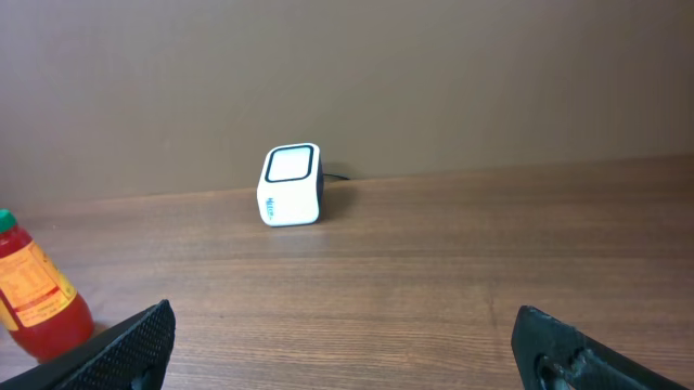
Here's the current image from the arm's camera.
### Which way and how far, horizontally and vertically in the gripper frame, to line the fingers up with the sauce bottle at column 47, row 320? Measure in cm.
It's 28.3 cm left and 17.5 cm down.

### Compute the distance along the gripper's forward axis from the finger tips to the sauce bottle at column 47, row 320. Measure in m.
Close to 0.177 m.

